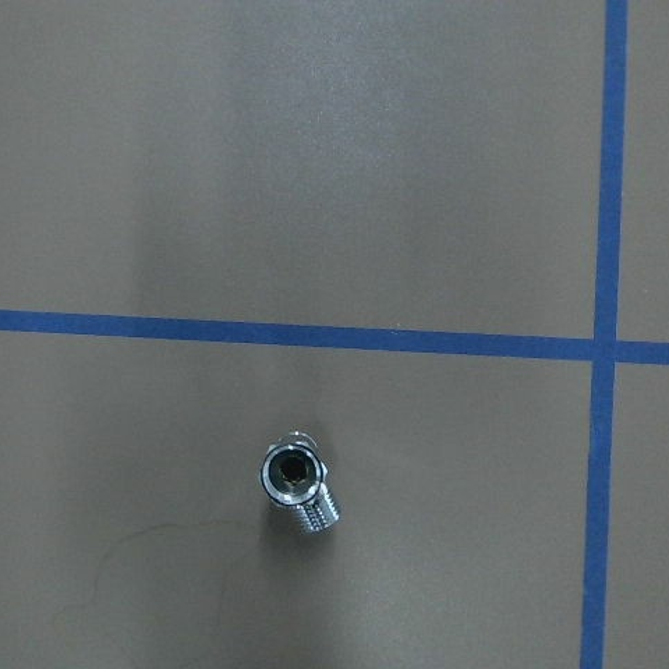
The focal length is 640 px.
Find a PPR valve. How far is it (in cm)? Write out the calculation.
Location: (291, 473)
Edge pixels: (270, 499), (327, 470)
Apparent size = √((327 − 270)² + (499 − 470)²) = 64 px
Actual size ≈ 2.5 cm
Depth = focal length × actual size ÷ apparent size = 640 × 2.5 ÷ 64 = 25.0 cm
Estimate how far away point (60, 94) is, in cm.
31.9
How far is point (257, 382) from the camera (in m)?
0.307
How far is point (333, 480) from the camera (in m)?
0.303
